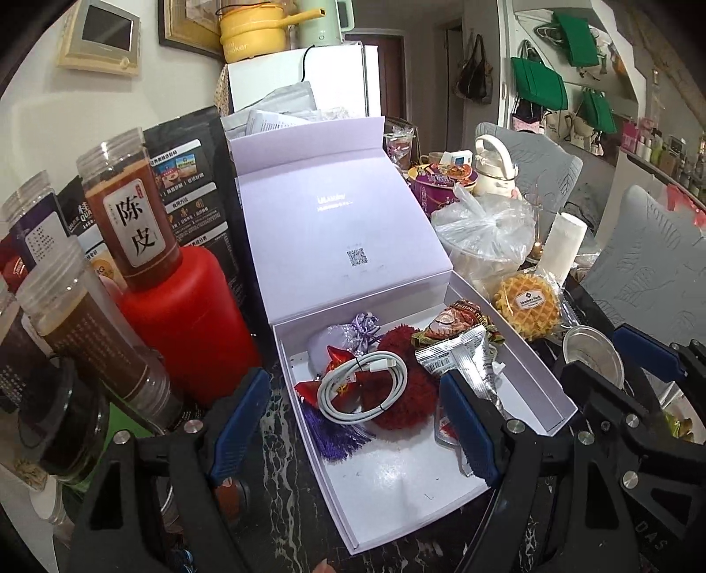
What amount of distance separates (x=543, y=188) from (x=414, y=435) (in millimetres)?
659

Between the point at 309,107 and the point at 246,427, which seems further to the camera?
the point at 309,107

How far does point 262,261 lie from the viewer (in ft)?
0.941

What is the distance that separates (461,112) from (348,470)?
3067 millimetres

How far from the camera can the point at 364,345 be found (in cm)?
27.7

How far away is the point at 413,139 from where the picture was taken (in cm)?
68.9

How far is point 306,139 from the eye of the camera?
326 millimetres

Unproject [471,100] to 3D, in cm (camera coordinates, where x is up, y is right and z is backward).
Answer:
(160.7, 96.7, -160.1)

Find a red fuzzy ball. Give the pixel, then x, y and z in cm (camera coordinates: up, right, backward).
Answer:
[406,406], at (-8.8, 4.5, -20.7)

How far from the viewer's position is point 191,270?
0.185 metres

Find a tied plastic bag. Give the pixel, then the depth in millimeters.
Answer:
(486, 237), 300 millimeters

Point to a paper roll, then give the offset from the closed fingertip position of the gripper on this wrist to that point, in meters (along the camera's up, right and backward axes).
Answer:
[563,246], offset (0.109, 0.304, -0.167)

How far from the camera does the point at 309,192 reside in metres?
0.327

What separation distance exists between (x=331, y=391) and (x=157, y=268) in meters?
0.170

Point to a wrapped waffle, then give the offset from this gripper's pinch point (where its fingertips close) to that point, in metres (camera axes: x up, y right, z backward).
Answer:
(527, 303), offset (0.028, 0.214, -0.149)

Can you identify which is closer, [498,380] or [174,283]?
[174,283]

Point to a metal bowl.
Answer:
[594, 357]

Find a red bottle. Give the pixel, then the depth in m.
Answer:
[185,317], 0.174 m

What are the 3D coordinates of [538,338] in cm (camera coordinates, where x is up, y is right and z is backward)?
(-5.4, 24.9, -29.5)

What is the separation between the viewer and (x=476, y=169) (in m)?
0.443

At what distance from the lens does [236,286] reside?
0.317 m

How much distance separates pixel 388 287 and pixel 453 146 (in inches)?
116.79
